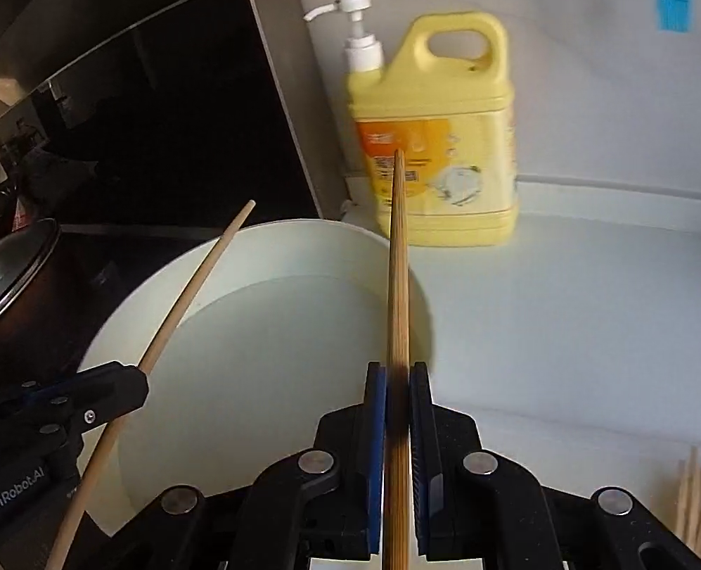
Point (249, 114) closer than 70 centimetres to the lens?
A: No
B: Yes
Answer:
B
Tell me the distance between the camera and point (519, 84).
A: 34.8 centimetres
B: 21.3 centimetres
Answer:
A
Give me the range from the camera to point (455, 207).
A: 18.9 centimetres
B: 37.3 centimetres
Answer:
B
Work out how far point (32, 245) is from the camera's viewpoint.
A: 70.1 centimetres
B: 32.3 centimetres
C: 14.8 centimetres
Answer:
B
From where this photo was taken, how far away is point (193, 445)?
A: 8.6 centimetres
B: 15.8 centimetres
C: 29.1 centimetres
Answer:
C
Check whether the distance from the camera to point (362, 71) exceeds 20 centimetres.
A: No
B: Yes
Answer:
B
What's the distance between point (455, 207) and point (249, 114)?
A: 33.3 centimetres
B: 22.0 centimetres
Answer:
B
